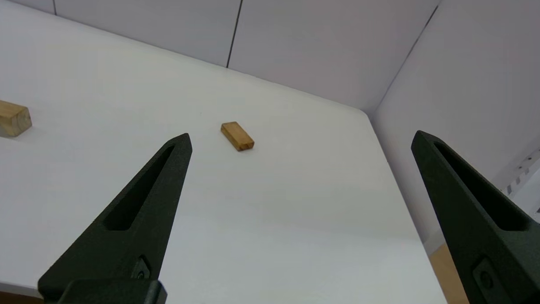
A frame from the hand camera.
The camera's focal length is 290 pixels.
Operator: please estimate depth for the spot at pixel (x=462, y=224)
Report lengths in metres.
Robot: 0.087
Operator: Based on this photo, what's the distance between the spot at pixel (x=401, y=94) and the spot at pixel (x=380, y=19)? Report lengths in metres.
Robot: 0.161
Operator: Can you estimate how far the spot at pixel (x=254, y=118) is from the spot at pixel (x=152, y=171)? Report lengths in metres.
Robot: 0.453
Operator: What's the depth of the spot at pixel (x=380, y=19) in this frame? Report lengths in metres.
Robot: 0.580
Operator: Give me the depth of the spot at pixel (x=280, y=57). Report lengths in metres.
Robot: 0.643
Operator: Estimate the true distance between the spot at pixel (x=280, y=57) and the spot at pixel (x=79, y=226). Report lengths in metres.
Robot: 0.503
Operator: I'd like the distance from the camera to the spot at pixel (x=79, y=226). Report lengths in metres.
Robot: 0.292
